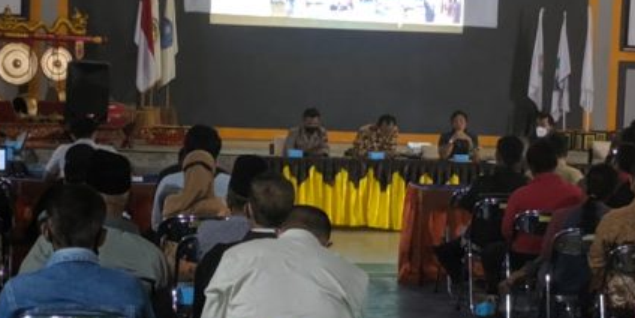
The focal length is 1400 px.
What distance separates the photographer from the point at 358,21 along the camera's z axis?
1636 centimetres

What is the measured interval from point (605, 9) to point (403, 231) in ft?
27.2

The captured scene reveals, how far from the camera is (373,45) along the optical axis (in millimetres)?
16699

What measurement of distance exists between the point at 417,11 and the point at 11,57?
4.68 metres

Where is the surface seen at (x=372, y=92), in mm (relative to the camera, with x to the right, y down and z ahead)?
(653, -795, 16759)

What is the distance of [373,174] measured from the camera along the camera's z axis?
12622mm

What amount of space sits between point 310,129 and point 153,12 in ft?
11.1

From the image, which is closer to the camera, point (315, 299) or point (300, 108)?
point (315, 299)

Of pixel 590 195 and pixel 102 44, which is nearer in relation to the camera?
pixel 590 195

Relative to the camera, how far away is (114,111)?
1417cm

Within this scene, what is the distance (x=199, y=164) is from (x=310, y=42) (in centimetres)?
994

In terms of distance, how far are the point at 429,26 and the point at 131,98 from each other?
141 inches

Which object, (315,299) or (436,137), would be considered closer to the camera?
(315,299)

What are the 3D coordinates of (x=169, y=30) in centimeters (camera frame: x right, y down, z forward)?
(-164, -143, 1577)

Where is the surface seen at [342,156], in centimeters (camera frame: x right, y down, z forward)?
(23, -2, 1279)

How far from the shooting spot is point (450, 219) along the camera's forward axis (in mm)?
9569

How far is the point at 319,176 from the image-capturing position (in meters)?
12.6

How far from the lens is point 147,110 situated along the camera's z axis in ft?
47.9

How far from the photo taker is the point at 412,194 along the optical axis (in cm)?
962

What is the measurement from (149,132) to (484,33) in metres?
4.80

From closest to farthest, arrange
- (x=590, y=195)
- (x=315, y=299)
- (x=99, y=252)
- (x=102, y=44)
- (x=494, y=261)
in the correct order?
(x=315, y=299)
(x=99, y=252)
(x=590, y=195)
(x=494, y=261)
(x=102, y=44)

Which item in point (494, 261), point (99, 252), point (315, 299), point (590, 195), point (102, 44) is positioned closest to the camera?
point (315, 299)

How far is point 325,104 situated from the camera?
657 inches
